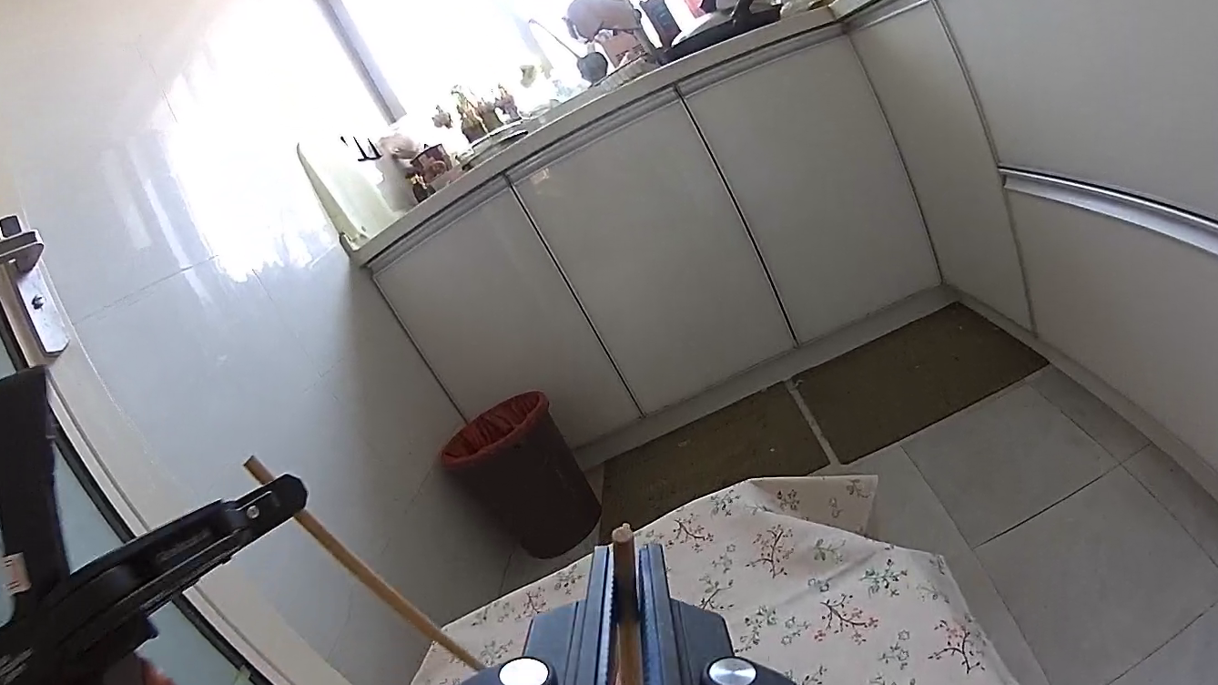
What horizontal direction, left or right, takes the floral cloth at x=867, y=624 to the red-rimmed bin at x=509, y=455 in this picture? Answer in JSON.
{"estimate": "left"}
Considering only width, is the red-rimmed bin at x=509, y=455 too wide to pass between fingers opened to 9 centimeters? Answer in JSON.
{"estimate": true}
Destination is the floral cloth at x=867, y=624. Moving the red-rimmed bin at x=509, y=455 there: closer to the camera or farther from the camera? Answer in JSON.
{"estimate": "closer"}
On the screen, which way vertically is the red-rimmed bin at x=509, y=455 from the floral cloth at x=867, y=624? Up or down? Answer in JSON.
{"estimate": "up"}
